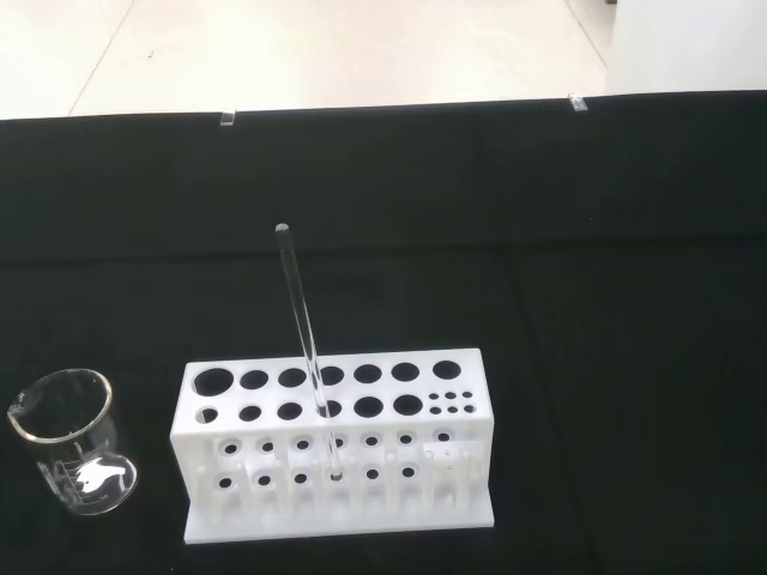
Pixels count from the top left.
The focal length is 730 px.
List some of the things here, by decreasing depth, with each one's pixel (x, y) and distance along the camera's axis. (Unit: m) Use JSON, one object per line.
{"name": "clear glass beaker", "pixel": [65, 417], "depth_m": 0.556}
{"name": "white test tube rack", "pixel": [406, 442], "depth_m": 0.538}

